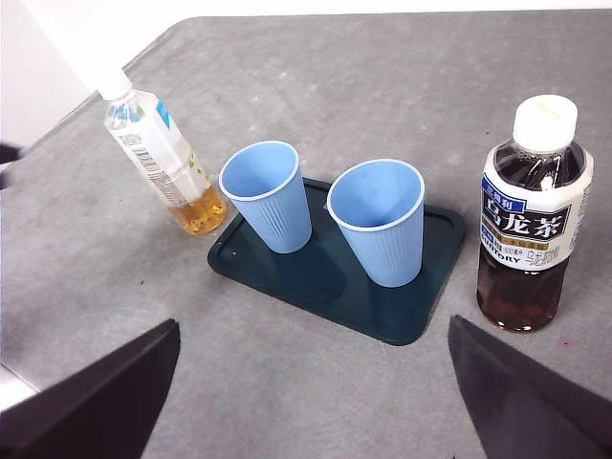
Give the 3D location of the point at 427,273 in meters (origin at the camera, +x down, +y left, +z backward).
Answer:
(0.045, -0.113, -0.427)

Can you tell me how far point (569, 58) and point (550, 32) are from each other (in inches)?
2.85

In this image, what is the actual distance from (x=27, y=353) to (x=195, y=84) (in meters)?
0.52

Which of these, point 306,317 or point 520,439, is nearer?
point 520,439

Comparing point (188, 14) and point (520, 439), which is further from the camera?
point (188, 14)

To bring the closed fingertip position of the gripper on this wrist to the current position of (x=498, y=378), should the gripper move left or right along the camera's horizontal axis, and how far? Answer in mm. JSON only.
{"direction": "right", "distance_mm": 39}

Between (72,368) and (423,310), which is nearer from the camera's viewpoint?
(423,310)

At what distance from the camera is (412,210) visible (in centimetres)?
34.2

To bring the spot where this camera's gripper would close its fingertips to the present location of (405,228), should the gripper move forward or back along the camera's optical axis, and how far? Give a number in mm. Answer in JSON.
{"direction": "forward", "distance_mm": 225}

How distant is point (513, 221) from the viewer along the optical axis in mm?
271

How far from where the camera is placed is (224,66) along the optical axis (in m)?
0.81

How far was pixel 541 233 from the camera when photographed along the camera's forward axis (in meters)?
0.27

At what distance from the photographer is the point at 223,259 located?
19.97 inches

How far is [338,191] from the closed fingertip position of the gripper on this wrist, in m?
0.27

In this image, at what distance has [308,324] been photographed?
0.43m

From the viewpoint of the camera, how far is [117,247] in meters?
0.57

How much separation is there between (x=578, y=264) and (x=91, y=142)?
0.76 metres

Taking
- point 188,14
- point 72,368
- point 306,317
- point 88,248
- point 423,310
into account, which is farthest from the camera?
point 188,14

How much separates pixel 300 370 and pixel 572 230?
25.2cm

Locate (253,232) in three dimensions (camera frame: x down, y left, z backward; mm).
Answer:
(6, 73, -522)

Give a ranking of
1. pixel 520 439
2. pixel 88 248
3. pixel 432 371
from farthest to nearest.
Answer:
pixel 88 248, pixel 432 371, pixel 520 439

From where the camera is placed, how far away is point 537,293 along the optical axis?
324 millimetres

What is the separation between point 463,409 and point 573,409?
30.2 centimetres

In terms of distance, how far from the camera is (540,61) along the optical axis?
0.59m

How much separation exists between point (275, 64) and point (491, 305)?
1.896ft

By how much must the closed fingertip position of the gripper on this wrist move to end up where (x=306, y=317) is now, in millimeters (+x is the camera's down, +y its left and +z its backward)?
(61, 8, -310)

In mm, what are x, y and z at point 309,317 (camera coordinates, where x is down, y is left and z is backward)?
(90, 4, -432)
